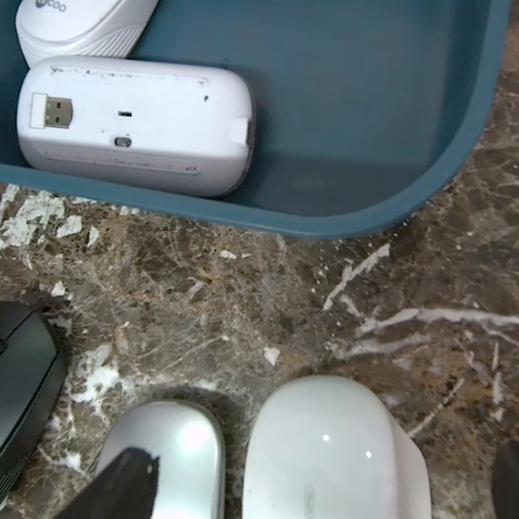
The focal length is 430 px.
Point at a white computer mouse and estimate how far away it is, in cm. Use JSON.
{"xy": [336, 499], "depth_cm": 14.2}
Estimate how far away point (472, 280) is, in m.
0.17
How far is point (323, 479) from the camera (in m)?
0.14
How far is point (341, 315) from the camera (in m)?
0.18
